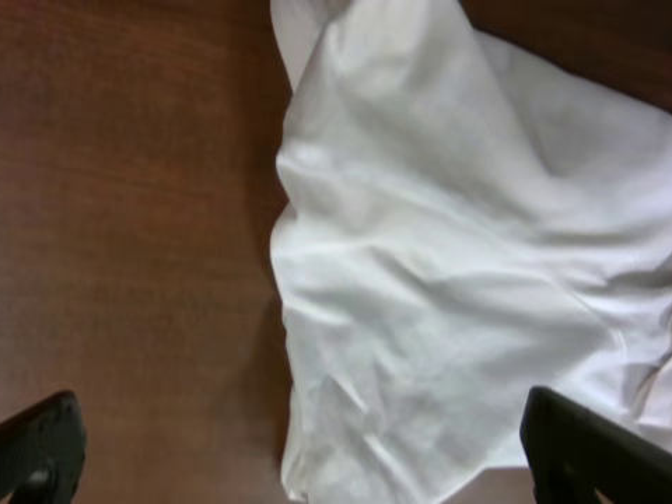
(1) In the actual world, point (478, 126) is how far from point (280, 38)?
Options: 17 centimetres | 5 centimetres | 9 centimetres
Solution: 9 centimetres
(2) Point (280, 38) — depth?
Options: 8 centimetres | 17 centimetres
Solution: 17 centimetres
(3) How much farther away does point (273, 345) sit than point (199, 69)?
Options: 3 centimetres | 4 centimetres | 6 centimetres | 8 centimetres
Solution: 4 centimetres
(4) what is distance between point (500, 101) and point (273, 345)
Options: 4 centimetres | 7 centimetres | 14 centimetres
Solution: 14 centimetres
(5) depth of point (534, 121)
Options: 30 centimetres | 21 centimetres
Solution: 21 centimetres
(6) If you measured straight from point (199, 69) to point (534, 121) with a ruler, what would you get?
Options: 40 centimetres | 66 centimetres | 24 centimetres | 15 centimetres
Solution: 15 centimetres
